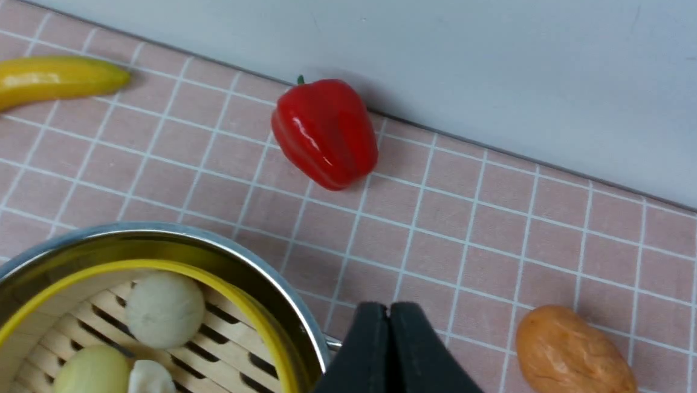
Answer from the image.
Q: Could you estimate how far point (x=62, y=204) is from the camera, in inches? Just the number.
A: 19
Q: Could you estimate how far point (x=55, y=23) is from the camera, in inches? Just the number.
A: 21
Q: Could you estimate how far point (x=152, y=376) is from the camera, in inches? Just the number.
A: 14
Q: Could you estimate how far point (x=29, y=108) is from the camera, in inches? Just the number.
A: 20
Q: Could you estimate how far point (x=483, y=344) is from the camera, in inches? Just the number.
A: 17
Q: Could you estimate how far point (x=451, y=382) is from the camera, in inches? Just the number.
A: 3
